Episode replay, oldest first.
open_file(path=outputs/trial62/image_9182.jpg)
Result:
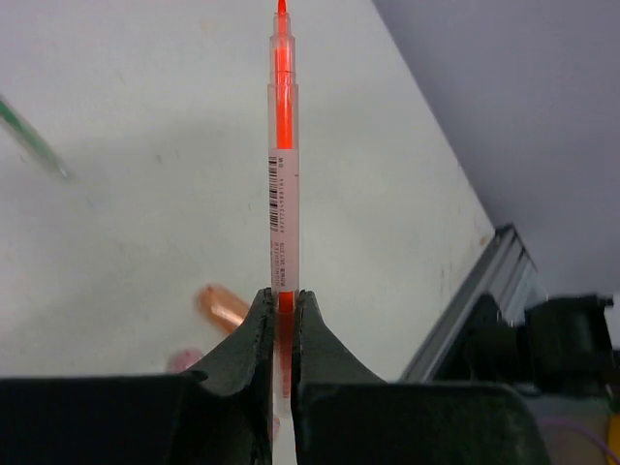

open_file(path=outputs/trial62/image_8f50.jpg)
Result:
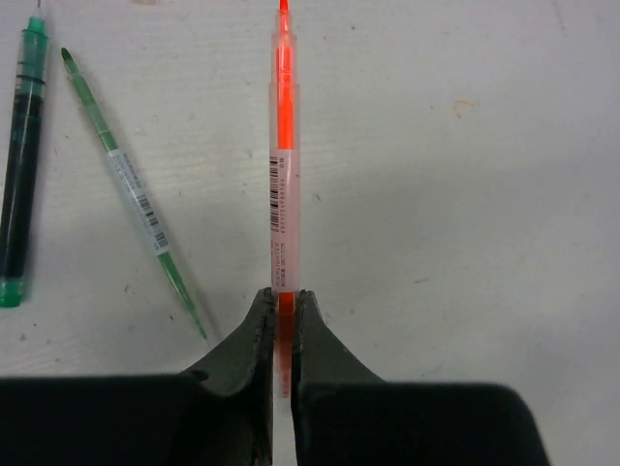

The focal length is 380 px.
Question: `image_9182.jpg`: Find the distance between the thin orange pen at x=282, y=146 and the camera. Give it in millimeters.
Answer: Measured from the camera, the thin orange pen at x=282, y=146 is 112 mm away.

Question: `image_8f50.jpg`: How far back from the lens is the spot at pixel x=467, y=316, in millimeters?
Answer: Seen from the camera, the spot at pixel x=467, y=316 lies at a depth of 239 mm.

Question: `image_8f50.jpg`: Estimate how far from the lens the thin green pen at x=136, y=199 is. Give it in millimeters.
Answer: The thin green pen at x=136, y=199 sits 168 mm from the camera.

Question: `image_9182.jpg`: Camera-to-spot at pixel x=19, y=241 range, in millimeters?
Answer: The distance from the camera to the spot at pixel x=19, y=241 is 202 mm.

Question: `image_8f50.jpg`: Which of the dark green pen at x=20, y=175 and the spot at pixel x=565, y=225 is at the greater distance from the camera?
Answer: Depth comparison of the dark green pen at x=20, y=175 and the spot at pixel x=565, y=225: the farther is the spot at pixel x=565, y=225.

